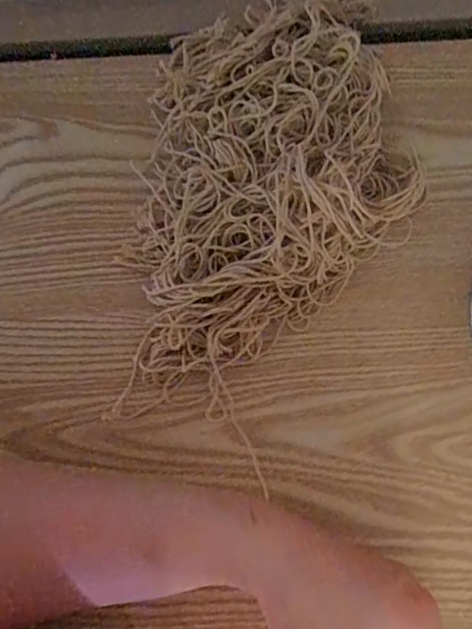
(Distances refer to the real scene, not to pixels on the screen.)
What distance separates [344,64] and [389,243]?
0.382 feet

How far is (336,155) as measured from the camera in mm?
289

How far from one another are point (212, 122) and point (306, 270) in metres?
0.12

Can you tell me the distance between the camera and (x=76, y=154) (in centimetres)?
36.7

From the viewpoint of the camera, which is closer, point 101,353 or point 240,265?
point 240,265

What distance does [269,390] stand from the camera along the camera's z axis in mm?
316

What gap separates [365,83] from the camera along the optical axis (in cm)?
32.5

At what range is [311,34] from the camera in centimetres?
31.5

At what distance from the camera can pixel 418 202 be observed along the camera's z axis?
1.061 ft

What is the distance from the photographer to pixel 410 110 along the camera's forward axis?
34.0cm

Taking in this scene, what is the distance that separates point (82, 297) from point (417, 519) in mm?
245

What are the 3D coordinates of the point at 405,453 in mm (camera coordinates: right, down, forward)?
(101, 82, 302)

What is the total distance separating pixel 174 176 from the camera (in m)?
0.34

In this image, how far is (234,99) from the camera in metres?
0.32

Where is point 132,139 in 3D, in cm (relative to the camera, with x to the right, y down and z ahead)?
(-7.2, -12.3, 36.5)

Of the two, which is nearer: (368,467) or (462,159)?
(368,467)

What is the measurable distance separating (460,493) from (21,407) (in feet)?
0.88

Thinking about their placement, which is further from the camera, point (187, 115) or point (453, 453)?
point (187, 115)

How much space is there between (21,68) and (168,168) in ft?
0.48

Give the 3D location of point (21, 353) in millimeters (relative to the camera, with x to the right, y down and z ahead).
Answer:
(-135, 25, 337)
